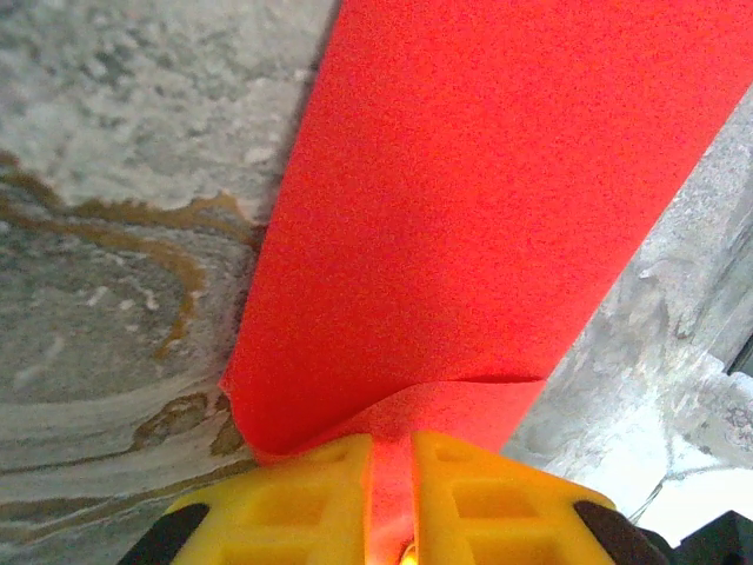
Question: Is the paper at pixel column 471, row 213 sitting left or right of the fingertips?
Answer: right

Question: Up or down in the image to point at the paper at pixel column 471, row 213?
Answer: up

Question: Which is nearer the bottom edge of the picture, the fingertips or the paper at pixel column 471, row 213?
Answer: the fingertips

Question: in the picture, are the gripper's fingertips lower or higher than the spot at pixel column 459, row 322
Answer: lower

